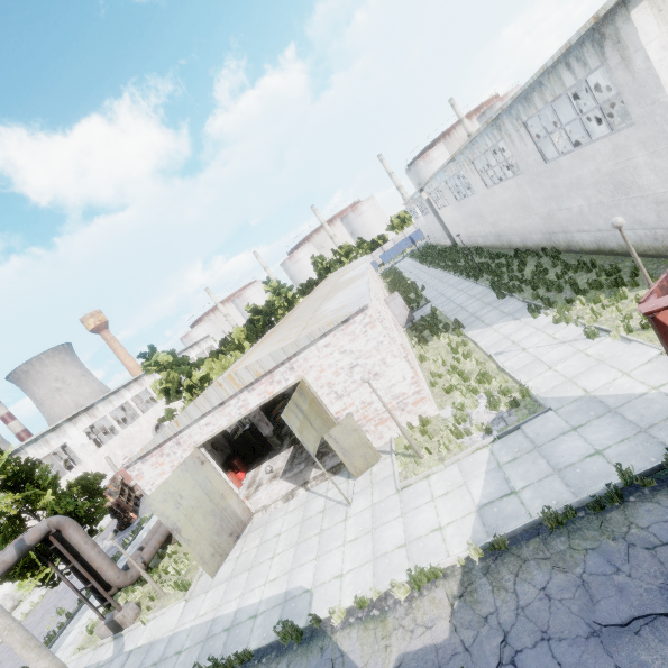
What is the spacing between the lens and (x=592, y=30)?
10.4 meters

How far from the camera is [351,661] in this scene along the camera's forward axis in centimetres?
741

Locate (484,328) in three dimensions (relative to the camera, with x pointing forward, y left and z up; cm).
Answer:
(1778, -737, 28)

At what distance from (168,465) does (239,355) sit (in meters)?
20.8

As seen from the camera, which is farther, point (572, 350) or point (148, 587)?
point (148, 587)

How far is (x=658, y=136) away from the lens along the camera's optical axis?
10.6 m

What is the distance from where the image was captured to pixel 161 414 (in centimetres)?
4819

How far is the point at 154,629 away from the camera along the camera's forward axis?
12.8 meters

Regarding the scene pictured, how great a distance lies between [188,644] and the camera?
35.8 ft

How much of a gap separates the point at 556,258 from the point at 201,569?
22330 millimetres

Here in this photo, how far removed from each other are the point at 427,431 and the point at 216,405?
26.8 feet

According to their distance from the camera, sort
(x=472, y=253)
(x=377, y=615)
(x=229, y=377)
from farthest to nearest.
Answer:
(x=472, y=253) → (x=229, y=377) → (x=377, y=615)

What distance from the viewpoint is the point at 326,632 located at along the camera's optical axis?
8371mm

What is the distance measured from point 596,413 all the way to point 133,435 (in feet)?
153

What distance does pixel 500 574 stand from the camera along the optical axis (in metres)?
7.15

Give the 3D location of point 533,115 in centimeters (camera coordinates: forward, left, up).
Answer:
(1515, -831, 912)

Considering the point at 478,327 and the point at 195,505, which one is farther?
the point at 478,327

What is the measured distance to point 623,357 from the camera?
1018 centimetres

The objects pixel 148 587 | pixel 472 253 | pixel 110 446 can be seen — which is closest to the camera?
pixel 148 587

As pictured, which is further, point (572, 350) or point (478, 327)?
point (478, 327)

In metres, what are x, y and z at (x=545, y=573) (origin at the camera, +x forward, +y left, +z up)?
(6.68, -3.87, -4.39)

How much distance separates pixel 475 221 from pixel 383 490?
26.1 meters

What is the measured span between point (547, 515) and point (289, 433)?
16.3 m
